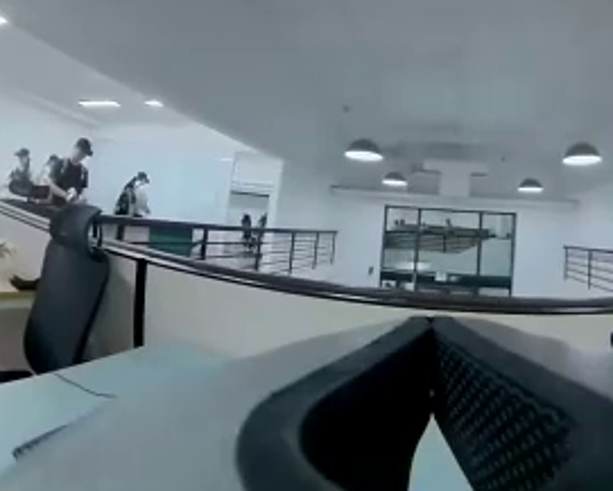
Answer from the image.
Determine whether the spot at (453, 21) is located at a distance greater than 20 feet from the camera. Format: JSON
=> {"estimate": false}
Determine whether the spot at (292, 57) is located at a distance greater than 10 feet from the camera. Format: JSON
=> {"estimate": true}
Determine whether the spot at (159, 240) is located at a distance greater than 9.4 feet from the camera. Format: JSON
=> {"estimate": true}
